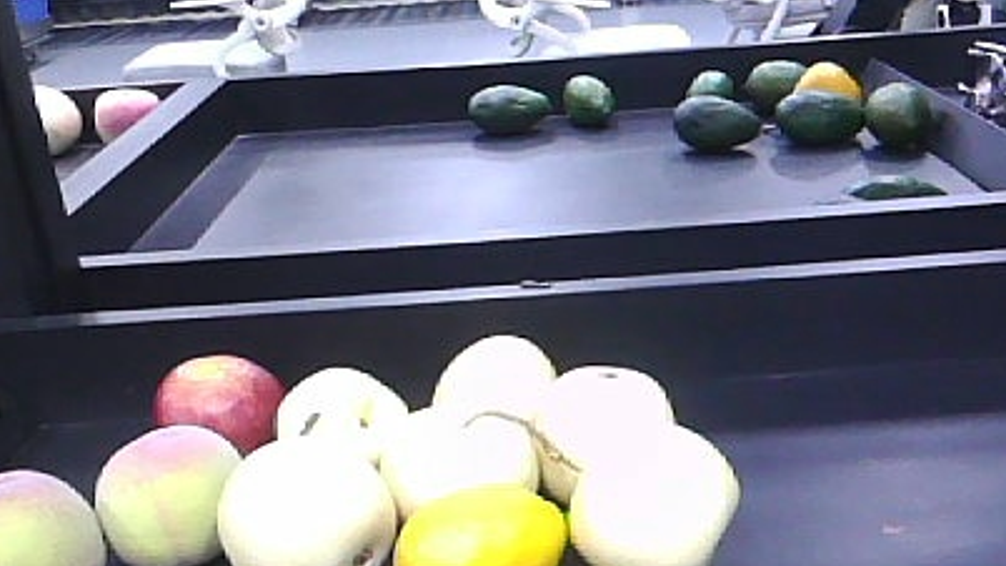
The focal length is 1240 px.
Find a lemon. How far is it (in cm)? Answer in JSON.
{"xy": [481, 547], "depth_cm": 58.3}
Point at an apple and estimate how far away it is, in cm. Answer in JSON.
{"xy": [18, 552], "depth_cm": 60.7}
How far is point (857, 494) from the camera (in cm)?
70.1
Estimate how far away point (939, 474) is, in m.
0.715
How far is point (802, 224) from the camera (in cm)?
91.7
